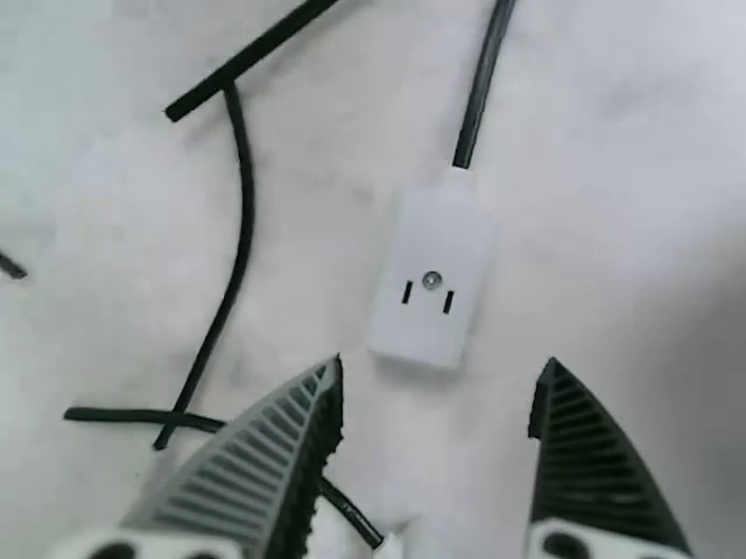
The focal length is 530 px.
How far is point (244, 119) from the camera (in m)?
0.16
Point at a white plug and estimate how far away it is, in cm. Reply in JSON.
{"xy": [444, 235], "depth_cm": 16.3}
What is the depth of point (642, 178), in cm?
15.5
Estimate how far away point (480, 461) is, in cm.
17.9
